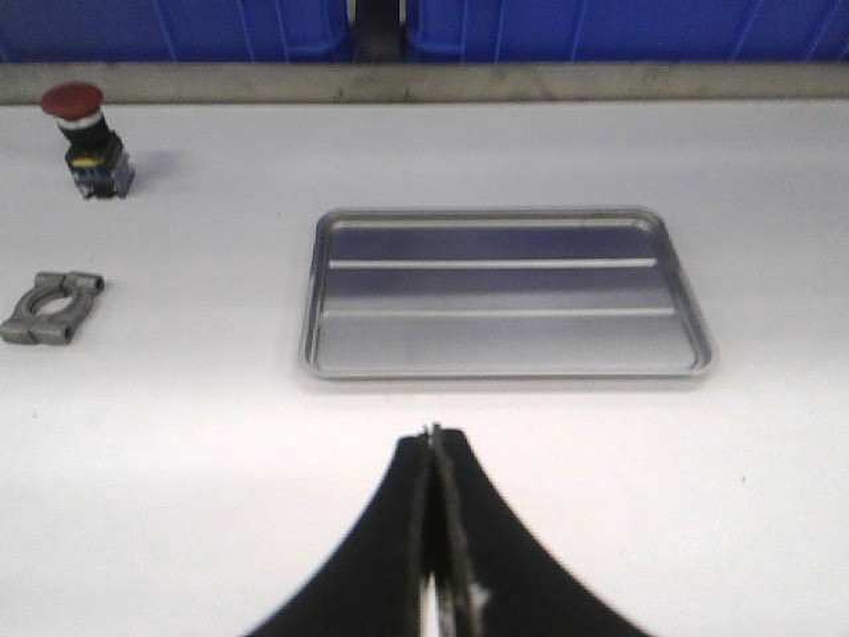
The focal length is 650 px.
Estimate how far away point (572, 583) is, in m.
0.070
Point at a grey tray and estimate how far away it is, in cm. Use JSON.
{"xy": [422, 292], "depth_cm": 41.4}
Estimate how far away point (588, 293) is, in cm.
41.4
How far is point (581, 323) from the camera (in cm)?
39.8
